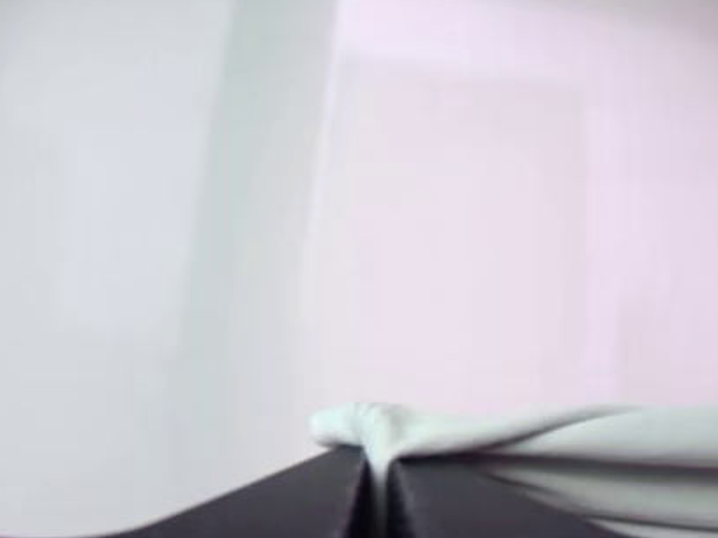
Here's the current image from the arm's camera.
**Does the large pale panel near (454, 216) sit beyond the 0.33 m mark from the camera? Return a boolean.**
true

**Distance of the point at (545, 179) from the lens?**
about 0.651 m

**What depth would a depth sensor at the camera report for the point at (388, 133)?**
about 0.659 m

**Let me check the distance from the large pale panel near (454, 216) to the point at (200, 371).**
about 0.316 m

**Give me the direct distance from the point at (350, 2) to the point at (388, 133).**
about 0.177 m

